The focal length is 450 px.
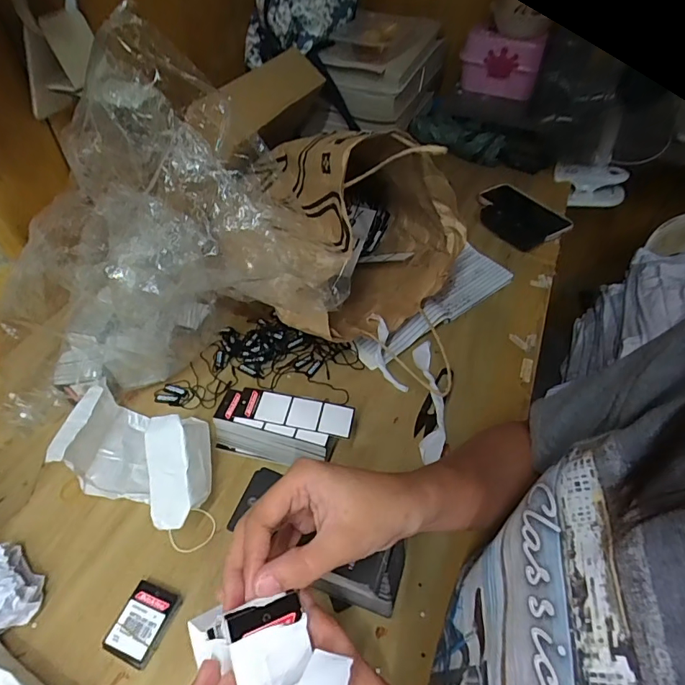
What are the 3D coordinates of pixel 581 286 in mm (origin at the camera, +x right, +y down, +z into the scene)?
(687, -161, 1302)

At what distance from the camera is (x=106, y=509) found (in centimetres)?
43.9

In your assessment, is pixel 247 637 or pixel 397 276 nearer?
pixel 247 637

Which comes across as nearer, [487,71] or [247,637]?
[247,637]

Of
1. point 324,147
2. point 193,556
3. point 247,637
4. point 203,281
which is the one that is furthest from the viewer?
point 324,147

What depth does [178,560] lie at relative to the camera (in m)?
0.411

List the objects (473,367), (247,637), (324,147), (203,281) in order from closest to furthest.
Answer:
(247,637) < (203,281) < (324,147) < (473,367)

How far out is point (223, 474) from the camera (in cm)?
46.5

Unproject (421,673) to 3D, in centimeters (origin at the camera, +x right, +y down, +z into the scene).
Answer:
(6.2, 26.2, 35.7)

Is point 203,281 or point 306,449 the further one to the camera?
point 306,449

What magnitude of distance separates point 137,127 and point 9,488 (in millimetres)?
377

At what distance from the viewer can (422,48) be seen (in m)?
0.847

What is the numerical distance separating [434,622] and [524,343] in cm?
35.7

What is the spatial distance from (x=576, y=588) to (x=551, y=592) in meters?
0.016

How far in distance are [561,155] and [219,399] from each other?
803 millimetres

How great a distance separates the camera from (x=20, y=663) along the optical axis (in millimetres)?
356

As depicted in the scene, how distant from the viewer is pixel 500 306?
0.642m

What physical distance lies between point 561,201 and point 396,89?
358mm

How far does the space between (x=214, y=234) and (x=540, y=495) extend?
0.260 meters

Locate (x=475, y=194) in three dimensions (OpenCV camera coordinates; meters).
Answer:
(0.244, -0.270, 0.826)

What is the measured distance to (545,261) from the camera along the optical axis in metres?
0.707

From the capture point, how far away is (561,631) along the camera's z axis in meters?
0.213

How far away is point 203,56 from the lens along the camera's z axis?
2.657ft
